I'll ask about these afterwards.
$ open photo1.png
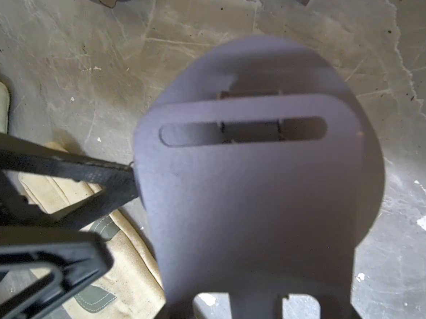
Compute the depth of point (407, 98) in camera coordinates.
5.9 inches
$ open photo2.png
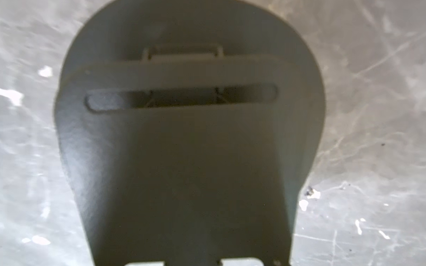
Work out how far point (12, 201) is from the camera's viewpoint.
4.9 inches
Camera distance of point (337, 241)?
5.4 inches
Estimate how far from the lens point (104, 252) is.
2.5 inches
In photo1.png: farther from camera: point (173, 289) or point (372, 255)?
point (372, 255)
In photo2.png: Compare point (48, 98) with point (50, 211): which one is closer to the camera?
point (48, 98)
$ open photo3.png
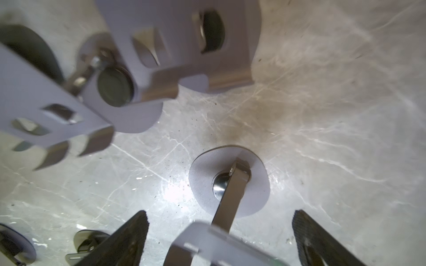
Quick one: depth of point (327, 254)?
2.6 inches
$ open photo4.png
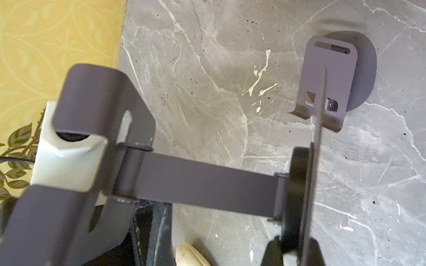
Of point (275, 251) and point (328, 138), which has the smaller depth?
point (275, 251)
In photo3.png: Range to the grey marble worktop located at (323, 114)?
4.9 inches
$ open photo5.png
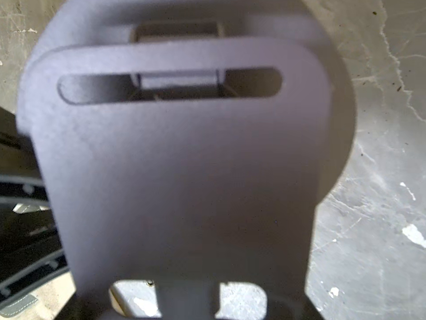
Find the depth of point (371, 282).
8.2 inches
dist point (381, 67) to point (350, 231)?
3.9 inches
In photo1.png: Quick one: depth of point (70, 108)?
11.1 inches
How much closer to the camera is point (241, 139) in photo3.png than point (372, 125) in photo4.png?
4.7 inches
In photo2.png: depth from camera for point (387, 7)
3.8 inches
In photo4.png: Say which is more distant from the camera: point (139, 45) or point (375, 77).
point (139, 45)
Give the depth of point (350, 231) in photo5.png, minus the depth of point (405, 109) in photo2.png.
3.8 inches
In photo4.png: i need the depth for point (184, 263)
16.8 inches
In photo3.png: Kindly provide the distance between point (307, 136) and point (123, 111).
6.9 inches
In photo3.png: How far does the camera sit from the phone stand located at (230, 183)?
5.0 inches
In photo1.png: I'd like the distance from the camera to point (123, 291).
9.9 inches
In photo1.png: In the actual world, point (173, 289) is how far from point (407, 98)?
7.1 inches
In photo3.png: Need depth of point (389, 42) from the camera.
4.2 inches
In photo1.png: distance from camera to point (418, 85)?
5.8 inches
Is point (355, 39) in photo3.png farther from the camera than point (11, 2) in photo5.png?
no
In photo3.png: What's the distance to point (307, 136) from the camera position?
5.2 inches
